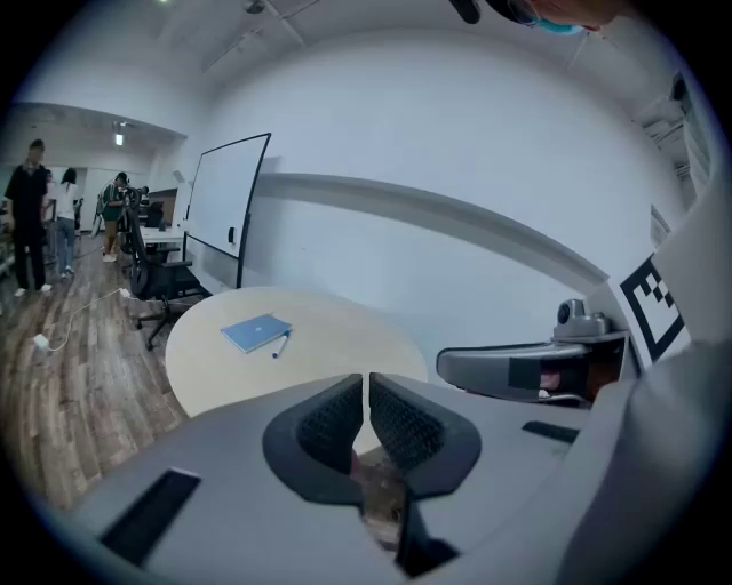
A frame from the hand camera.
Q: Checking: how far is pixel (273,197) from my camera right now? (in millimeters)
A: 1306 millimeters
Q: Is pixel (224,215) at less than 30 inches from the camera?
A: nope
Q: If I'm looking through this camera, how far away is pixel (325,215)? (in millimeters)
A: 1178 millimeters
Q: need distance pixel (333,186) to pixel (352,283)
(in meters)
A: 0.719 meters
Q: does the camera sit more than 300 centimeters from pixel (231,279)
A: nope
